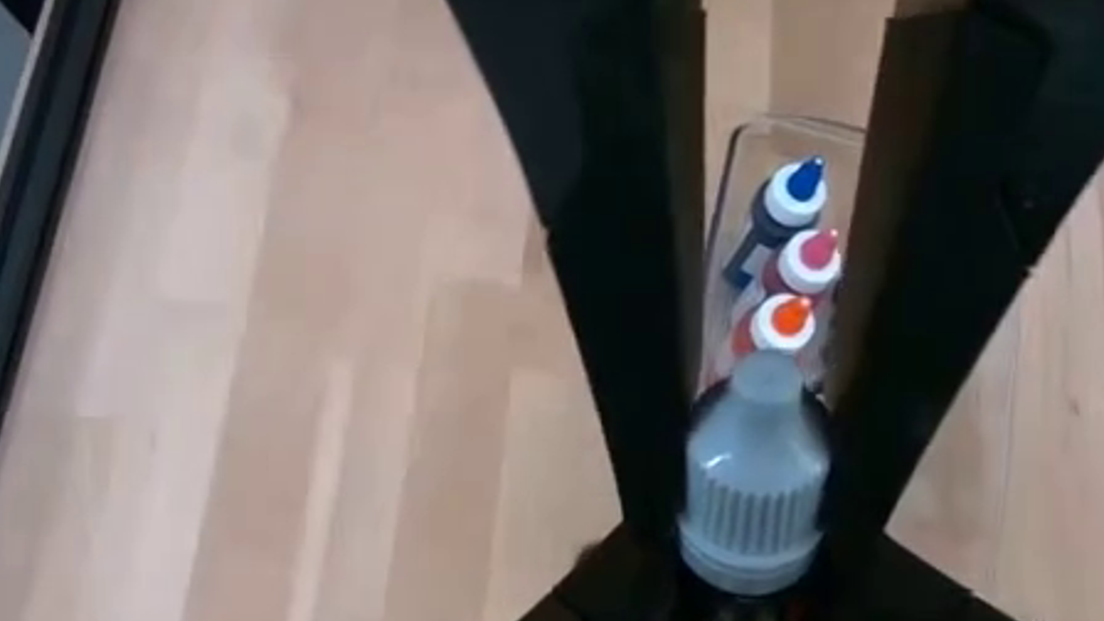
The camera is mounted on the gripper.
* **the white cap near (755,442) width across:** 14 millimetres
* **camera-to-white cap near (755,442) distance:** 81 millimetres
